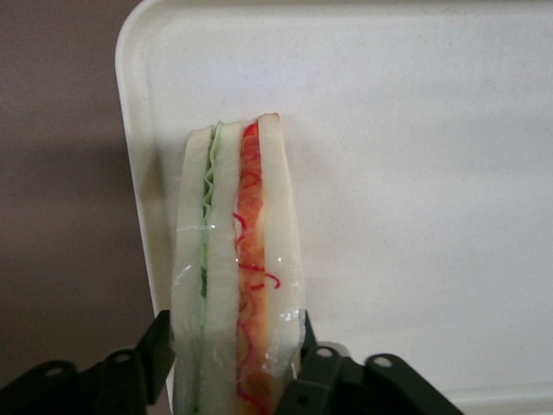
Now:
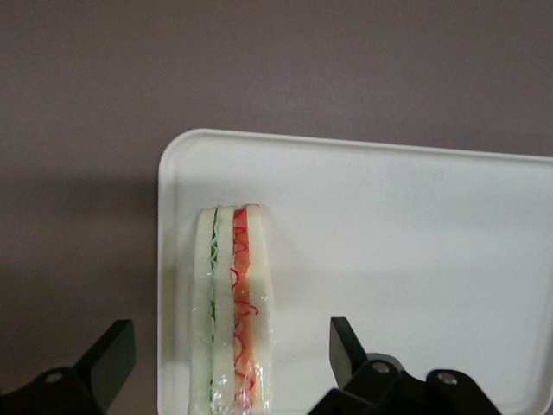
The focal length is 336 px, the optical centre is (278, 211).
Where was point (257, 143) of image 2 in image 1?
[269, 12]
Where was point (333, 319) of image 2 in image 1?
on the gripper
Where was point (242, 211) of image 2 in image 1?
[252, 126]
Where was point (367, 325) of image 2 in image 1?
[449, 283]
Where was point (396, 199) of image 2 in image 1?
[494, 88]
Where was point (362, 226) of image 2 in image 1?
[440, 136]
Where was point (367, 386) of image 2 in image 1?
on the gripper
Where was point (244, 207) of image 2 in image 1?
[255, 121]
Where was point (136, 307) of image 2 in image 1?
[122, 281]
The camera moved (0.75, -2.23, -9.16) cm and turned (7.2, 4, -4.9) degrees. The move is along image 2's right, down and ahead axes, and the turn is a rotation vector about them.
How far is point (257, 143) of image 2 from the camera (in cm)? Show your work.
Same point in image 1: (269, 12)
Lens distortion: small
With the camera's turn undone = (269, 12) rotated by (-7.2, -4, 4.9) degrees = (261, 64)
Shift in y = 64 - 143 = -79 px
Pixels from centre = 64 - 211 = -147 px
Depth = (focal length * move down - pixels from centre * move ahead) / shift = (336 * (-2.23) - (-147) * (-9.16)) / (-79) = (-749.28 - 1346.52) / (-79) = -2095.8 / (-79) = 26.5 cm
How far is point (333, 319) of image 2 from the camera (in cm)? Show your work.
Same point in image 1: it moves with the camera, so can't triangulate
Depth ~ 14.2 cm
